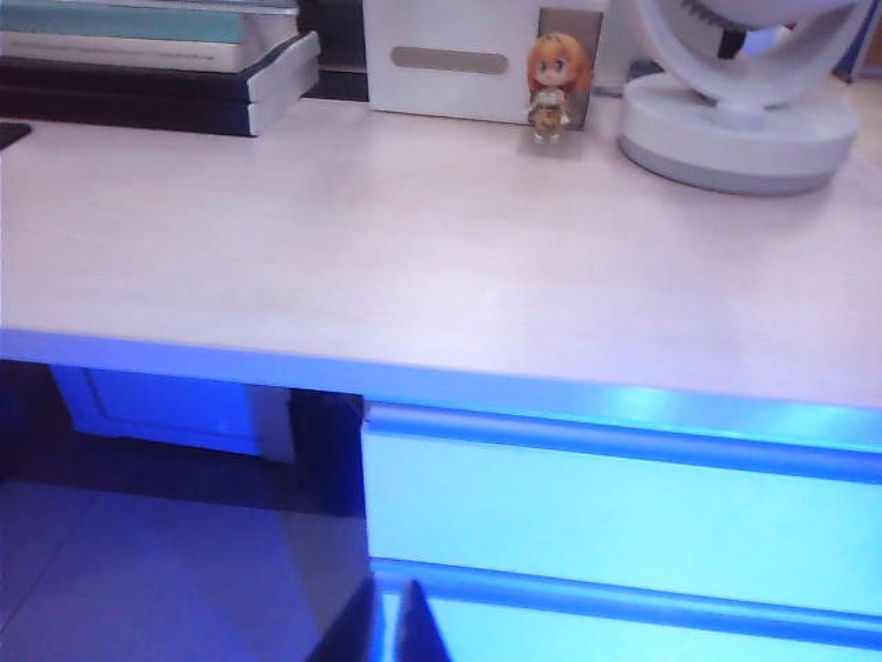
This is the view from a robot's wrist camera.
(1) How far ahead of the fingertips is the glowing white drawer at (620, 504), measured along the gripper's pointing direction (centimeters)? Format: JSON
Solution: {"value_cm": 22.4}
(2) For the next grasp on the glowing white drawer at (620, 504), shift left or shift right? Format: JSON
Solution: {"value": "right"}
